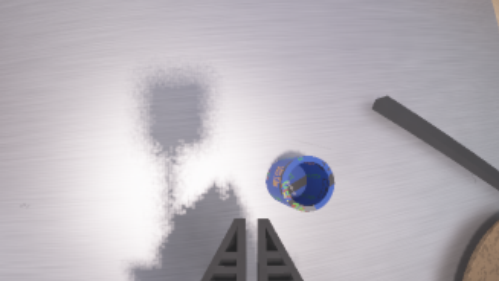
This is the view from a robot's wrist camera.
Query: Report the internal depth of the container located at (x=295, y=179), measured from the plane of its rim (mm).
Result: 37 millimeters
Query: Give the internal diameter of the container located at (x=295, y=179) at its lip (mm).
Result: 25 millimeters
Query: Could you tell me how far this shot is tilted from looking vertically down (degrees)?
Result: 11°
